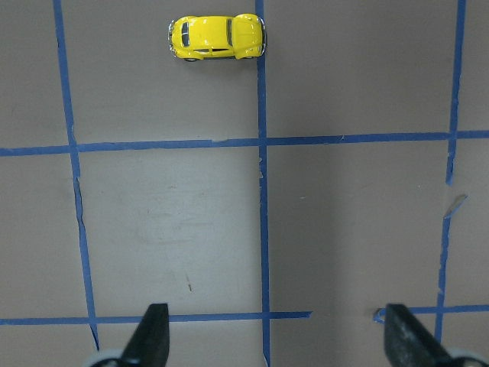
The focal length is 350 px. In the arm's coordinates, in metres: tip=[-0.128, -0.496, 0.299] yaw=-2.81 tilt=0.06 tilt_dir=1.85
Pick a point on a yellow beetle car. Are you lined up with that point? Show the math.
Yellow beetle car: at (215, 36)
Where the gripper would land: (256, 189)
Offset right in the picture ~ -0.048 m
Offset up in the picture ~ 0.183 m
Picture right, in the arm's axes = (cos(yaw), sin(yaw)) = (cos(-2.81), sin(-2.81)) = (-0.946, -0.326)
Picture up, in the arm's axes = (-sin(yaw), cos(yaw)) = (0.326, -0.946)
Move = offset right * picture right + offset up * picture up = -0.048 * (-0.946, -0.326) + 0.183 * (0.326, -0.946) = (0.105, -0.157) m
Goal = tip + move = (-0.128, -0.496) + (0.105, -0.157) = (-0.023, -0.653) m
Length of the move = sqrt(0.105**2 + (-0.157)**2) = 0.189 m
Lined up (within 0.02 m)? 0.189 >= 0.02, so no
